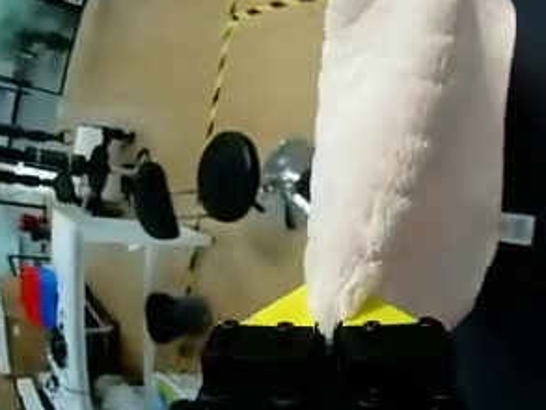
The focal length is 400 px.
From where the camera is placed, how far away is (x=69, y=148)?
2.546 meters

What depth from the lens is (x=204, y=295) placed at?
1916 millimetres

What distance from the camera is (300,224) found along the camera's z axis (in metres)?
1.496

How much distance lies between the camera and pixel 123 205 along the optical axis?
8.471 feet

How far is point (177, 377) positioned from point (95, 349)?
1.009m

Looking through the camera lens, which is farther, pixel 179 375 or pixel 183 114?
pixel 183 114

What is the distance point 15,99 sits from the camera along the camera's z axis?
3.689m

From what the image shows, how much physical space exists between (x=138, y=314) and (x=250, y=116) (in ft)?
5.000

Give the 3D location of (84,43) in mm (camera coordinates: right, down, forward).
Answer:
(-2087, -1617, 3657)

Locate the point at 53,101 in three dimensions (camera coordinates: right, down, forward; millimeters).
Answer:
(-2607, -1069, 3995)

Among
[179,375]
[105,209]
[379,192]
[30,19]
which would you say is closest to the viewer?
[379,192]

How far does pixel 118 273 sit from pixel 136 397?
0.891m

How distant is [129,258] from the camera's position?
251.2 cm

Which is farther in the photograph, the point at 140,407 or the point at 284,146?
the point at 140,407

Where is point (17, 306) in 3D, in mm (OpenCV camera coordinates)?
(-1715, 756, 2199)

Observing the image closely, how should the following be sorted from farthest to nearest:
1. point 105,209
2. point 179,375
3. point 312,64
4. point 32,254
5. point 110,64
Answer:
point 32,254
point 110,64
point 105,209
point 179,375
point 312,64

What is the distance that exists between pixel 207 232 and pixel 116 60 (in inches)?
75.05

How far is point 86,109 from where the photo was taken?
3327 mm

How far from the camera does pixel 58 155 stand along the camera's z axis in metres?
2.429

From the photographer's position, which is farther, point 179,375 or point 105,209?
point 105,209

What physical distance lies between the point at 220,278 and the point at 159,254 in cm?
56.3

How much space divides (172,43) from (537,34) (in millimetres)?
2326

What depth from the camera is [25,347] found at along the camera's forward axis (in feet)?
6.944
